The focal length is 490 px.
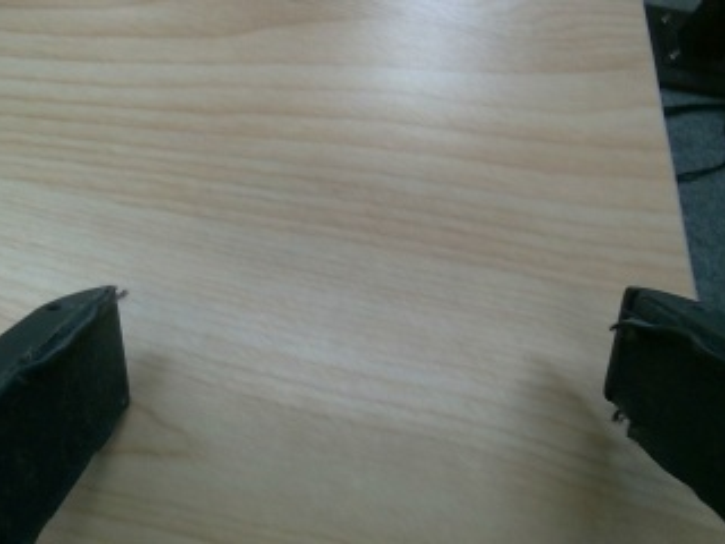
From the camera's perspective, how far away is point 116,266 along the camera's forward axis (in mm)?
108

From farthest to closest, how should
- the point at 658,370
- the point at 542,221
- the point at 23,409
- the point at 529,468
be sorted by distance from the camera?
the point at 542,221 > the point at 529,468 > the point at 658,370 > the point at 23,409

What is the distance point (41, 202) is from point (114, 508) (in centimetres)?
7.3

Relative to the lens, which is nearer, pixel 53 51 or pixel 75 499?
pixel 75 499

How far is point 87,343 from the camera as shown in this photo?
0.070 metres

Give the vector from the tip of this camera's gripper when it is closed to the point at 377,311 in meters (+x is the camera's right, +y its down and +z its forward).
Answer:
(0.003, 0.002, -0.002)

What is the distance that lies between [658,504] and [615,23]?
0.479 feet

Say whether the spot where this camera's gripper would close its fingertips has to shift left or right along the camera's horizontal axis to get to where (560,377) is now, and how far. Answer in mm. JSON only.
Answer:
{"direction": "right", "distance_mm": 42}

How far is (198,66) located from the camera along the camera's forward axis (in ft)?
0.455

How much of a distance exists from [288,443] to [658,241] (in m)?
0.102

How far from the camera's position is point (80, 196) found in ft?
0.377

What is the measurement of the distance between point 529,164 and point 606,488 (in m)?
0.079

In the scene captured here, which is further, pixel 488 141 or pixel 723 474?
pixel 488 141

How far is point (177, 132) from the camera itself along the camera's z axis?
12.7 centimetres

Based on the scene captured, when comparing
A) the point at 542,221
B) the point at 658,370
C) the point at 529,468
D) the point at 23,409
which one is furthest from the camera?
the point at 542,221

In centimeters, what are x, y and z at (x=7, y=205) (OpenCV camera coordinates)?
(-8.6, -1.6, 11.2)

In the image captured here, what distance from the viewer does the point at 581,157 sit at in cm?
13.8

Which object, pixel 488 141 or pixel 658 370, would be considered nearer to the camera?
pixel 658 370

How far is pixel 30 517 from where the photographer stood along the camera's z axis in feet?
0.194

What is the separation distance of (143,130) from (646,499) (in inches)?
5.58

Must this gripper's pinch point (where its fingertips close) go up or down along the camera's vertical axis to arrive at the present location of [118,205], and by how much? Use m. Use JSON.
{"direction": "up", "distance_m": 0.023}

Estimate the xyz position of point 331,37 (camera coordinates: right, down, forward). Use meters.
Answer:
(-0.010, -0.072, 0.150)

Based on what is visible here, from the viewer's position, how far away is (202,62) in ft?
0.458

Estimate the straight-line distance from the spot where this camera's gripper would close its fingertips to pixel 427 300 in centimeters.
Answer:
1.5

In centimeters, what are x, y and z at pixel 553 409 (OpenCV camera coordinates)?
(3.9, 2.8, 10.5)

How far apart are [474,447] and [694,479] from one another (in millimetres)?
36

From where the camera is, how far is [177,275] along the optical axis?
0.109 m
